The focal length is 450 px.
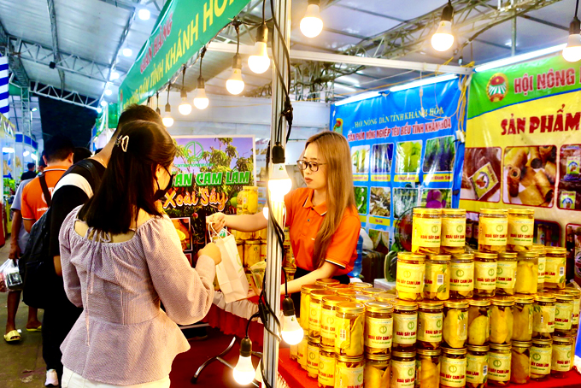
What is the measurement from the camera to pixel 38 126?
32812 mm

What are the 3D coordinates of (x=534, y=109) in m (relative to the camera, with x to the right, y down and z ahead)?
(2.37, -0.82, 4.42)

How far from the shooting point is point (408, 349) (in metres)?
1.84

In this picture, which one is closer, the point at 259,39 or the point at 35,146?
the point at 259,39

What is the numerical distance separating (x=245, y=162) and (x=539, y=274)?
3.15 metres

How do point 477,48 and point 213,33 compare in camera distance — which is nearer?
point 213,33

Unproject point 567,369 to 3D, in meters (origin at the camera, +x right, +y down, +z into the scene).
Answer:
(1.29, 0.82, 2.12)

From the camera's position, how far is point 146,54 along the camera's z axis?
4.45 meters

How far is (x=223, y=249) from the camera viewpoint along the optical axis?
7.82 ft

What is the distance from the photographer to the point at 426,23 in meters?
7.05

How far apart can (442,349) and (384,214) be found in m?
4.60

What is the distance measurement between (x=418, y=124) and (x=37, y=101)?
92.2 ft

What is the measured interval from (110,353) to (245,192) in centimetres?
264

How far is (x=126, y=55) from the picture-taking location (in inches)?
453

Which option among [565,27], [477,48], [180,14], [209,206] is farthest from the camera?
[477,48]

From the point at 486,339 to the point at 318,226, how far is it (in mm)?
1030

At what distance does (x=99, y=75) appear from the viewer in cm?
1684

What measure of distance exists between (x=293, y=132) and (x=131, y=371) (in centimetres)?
788

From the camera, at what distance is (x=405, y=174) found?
6129 millimetres

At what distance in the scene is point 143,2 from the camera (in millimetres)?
8086

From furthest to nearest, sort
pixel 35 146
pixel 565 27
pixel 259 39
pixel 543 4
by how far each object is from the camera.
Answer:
1. pixel 35 146
2. pixel 565 27
3. pixel 543 4
4. pixel 259 39

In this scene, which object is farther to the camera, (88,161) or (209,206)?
(209,206)

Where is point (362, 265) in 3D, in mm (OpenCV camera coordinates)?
(1019, 1007, 6418)
